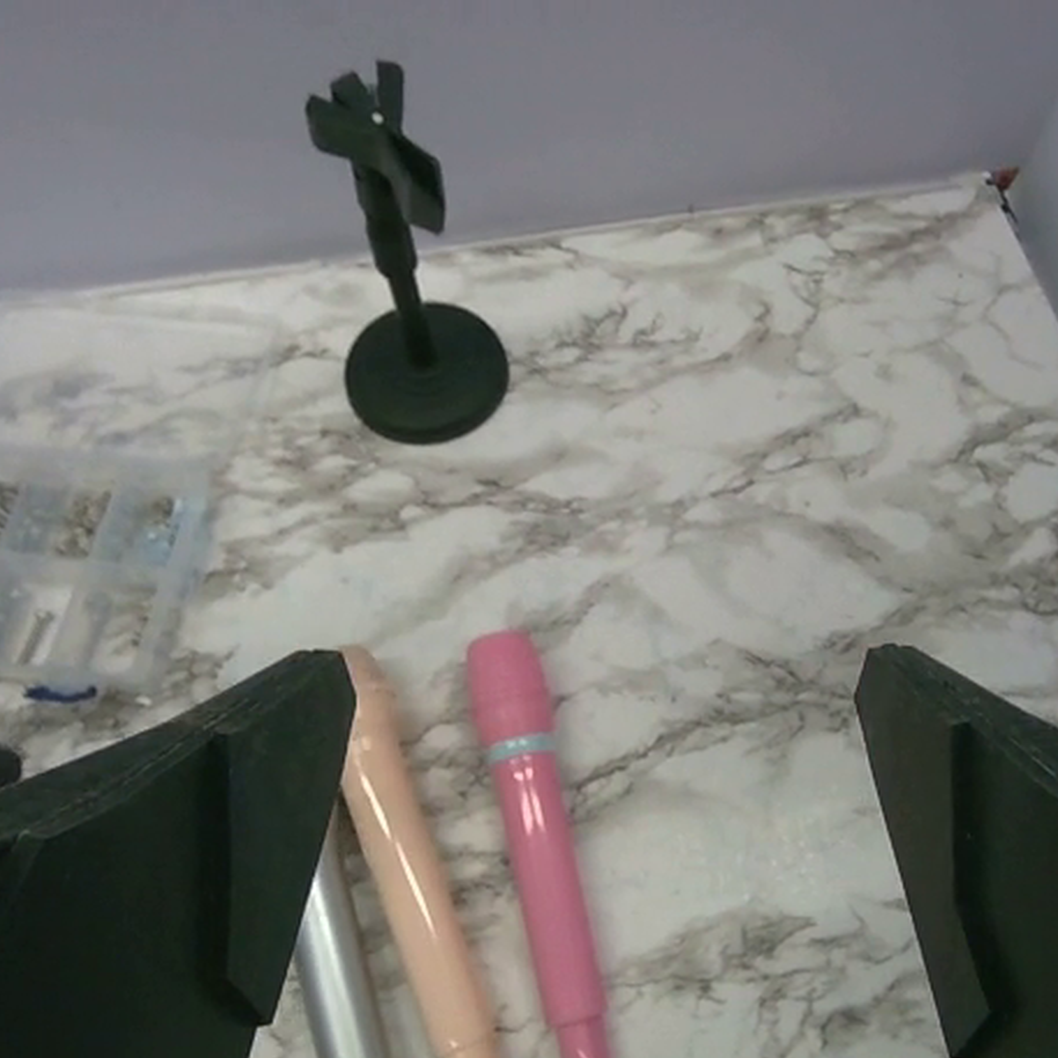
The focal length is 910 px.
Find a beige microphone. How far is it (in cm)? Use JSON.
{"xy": [385, 811], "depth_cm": 46.6}
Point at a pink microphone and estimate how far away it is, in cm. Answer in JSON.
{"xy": [508, 686], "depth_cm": 48.9}
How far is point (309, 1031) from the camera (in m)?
0.452
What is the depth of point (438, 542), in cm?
57.0
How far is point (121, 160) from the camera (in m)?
0.565
